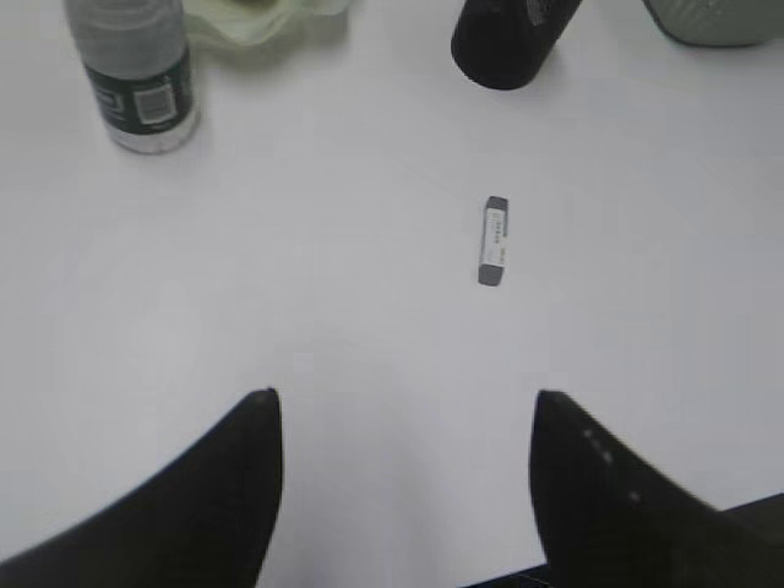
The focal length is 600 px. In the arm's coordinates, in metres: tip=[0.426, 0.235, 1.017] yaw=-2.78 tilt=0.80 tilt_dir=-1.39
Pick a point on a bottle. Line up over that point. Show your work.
Bottle: at (135, 66)
Going straight down, the gripper lands at: (316, 503)
Error right in the image ≈ -0.116 m
Error up in the image ≈ 0.211 m
Image right, in the arm's axes = (cos(yaw), sin(yaw)) = (cos(-2.78), sin(-2.78)) = (-0.935, -0.354)
Image up, in the arm's axes = (-sin(yaw), cos(yaw)) = (0.354, -0.935)
Move = error right × image right + error up × image up = -0.116 × (-0.935, -0.354) + 0.211 × (0.354, -0.935) = (0.183, -0.156) m
New position = tip + move = (0.426, 0.235) + (0.183, -0.156) = (0.609, 0.079) m
Distance to move = √(0.183² + (-0.156)²) = 0.240 m
Already lined up (within 0.02 m)? 0.240 ≥ 0.02, so no
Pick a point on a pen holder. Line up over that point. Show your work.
Pen holder: at (510, 43)
Going straight down, the gripper lands at: (316, 503)
Error right in the image ≈ 0.119 m
Error up in the image ≈ 0.318 m
Image right, in the arm's axes = (cos(yaw), sin(yaw)) = (cos(-2.78), sin(-2.78)) = (-0.935, -0.354)
Image up, in the arm's axes = (-sin(yaw), cos(yaw)) = (0.354, -0.935)
Move = error right × image right + error up × image up = 0.119 × (-0.935, -0.354) + 0.318 × (0.354, -0.935) = (0.001, -0.339) m
New position = tip + move = (0.426, 0.235) + (0.001, -0.339) = (0.427, -0.104) m
Distance to move = √(0.001² + (-0.339)²) = 0.339 m
Already lined up (within 0.02 m)? 0.339 ≥ 0.02, so no
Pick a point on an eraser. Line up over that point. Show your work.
Eraser: at (494, 240)
Going straight down, the gripper lands at: (316, 503)
Error right in the image ≈ 0.113 m
Error up in the image ≈ 0.173 m
Image right, in the arm's axes = (cos(yaw), sin(yaw)) = (cos(-2.78), sin(-2.78)) = (-0.935, -0.354)
Image up, in the arm's axes = (-sin(yaw), cos(yaw)) = (0.354, -0.935)
Move = error right × image right + error up × image up = 0.113 × (-0.935, -0.354) + 0.173 × (0.354, -0.935) = (-0.044, -0.202) m
New position = tip + move = (0.426, 0.235) + (-0.044, -0.202) = (0.382, 0.033) m
Distance to move = √((-0.044)² + (-0.202)²) = 0.207 m
Already lined up (within 0.02 m)? 0.207 ≥ 0.02, so no
